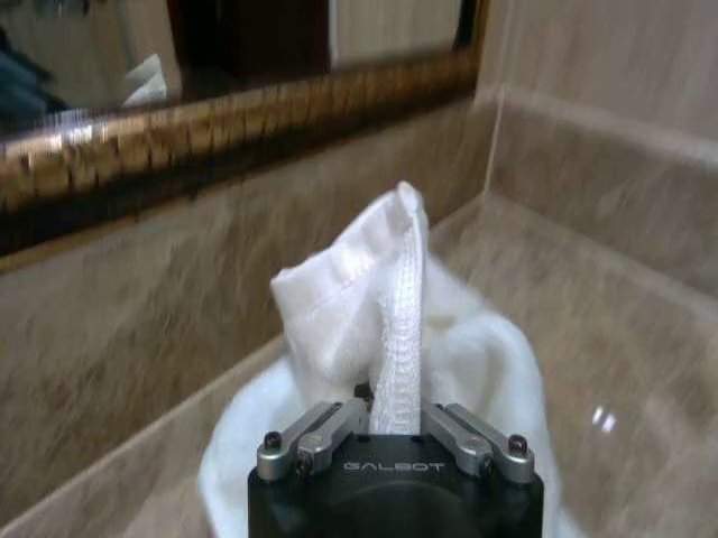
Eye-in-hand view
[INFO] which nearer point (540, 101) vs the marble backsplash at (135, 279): the marble backsplash at (135, 279)
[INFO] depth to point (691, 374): 34.6 cm
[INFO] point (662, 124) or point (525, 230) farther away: point (525, 230)
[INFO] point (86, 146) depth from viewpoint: 18.6 cm
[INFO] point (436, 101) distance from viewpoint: 39.4 cm
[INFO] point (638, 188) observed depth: 42.4 cm
